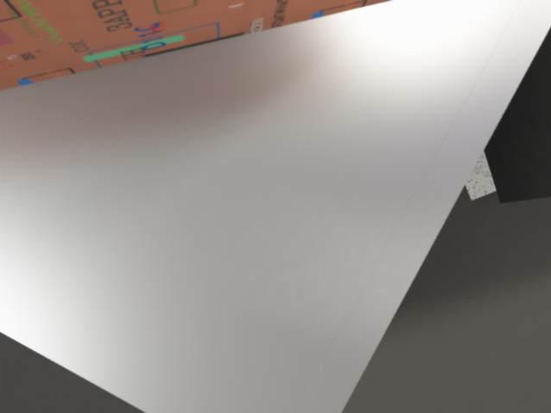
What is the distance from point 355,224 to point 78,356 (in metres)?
0.13

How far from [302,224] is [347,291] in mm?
33

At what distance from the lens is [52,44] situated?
0.23m

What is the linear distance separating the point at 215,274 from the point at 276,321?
0.03 metres

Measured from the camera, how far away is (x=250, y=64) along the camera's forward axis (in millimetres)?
282

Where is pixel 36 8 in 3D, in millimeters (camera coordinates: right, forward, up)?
(-72, 201, 60)

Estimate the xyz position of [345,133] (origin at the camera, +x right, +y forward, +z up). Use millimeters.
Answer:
(29, 283, 30)

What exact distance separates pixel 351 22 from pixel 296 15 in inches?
1.05

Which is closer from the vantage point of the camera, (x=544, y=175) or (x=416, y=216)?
(x=416, y=216)

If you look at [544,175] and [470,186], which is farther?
[470,186]

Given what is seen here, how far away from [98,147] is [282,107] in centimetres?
7.8

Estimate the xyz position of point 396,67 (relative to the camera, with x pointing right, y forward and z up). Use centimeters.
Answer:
(5.1, 28.6, 5.9)

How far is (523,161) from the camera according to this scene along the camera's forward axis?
1.671ft

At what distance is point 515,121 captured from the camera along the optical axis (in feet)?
1.65

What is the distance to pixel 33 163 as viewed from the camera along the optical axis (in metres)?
0.27

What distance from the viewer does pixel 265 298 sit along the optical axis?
0.28m

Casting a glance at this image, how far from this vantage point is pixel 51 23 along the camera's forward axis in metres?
0.22

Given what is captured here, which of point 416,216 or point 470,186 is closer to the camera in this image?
point 416,216

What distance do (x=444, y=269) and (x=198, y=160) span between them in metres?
0.34

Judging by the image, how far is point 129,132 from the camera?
277mm

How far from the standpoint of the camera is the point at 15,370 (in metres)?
0.54

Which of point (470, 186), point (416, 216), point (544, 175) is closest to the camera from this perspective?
point (416, 216)

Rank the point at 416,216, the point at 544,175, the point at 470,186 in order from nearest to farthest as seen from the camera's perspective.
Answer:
the point at 416,216 < the point at 544,175 < the point at 470,186
